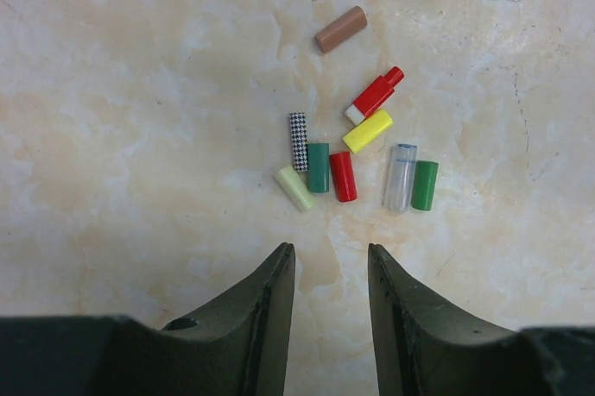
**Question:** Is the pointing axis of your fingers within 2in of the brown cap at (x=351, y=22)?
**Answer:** Yes

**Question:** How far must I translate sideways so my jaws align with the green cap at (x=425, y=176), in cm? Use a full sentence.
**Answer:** Compared with the fingertips, the green cap at (x=425, y=176) sits off to the side by 5.8cm right.

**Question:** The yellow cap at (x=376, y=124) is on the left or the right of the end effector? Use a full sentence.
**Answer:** To line up with the yellow cap at (x=376, y=124), the gripper must shift right.

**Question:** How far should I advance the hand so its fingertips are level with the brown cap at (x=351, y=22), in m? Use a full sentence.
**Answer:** Counting only the direction the gripper points, the brown cap at (x=351, y=22) is ahead of the jaw tips by 0.138m.

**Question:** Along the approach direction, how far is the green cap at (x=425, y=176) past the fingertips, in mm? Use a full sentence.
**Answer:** The along-axis distance from the fingertips to the green cap at (x=425, y=176) works out to 80mm.

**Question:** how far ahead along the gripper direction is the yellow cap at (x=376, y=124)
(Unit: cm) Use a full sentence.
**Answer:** The fingertips would come level with the yellow cap at (x=376, y=124) after a forward move of 9.9cm.

